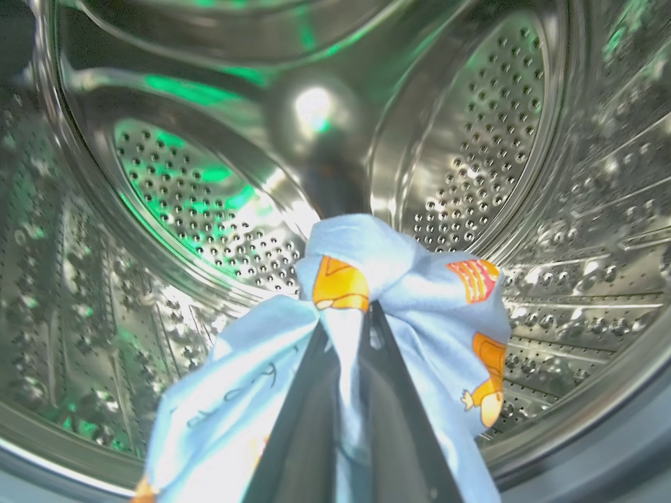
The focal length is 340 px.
Prompt: Estimate the camera's range to the spot at pixel (x=537, y=203).
Response: 0.374m

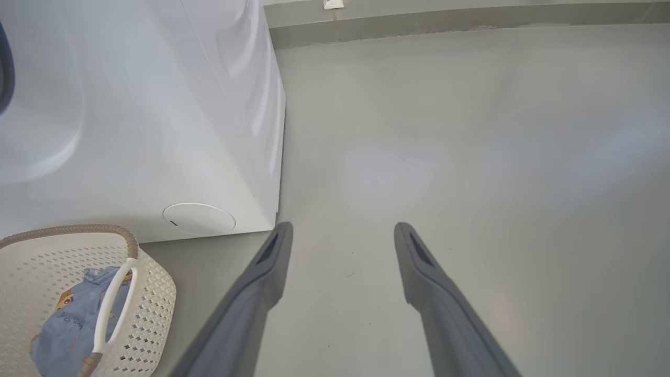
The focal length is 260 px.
Prompt: Estimate the camera's range to the spot at pixel (x=430, y=89).
Response: 0.707m

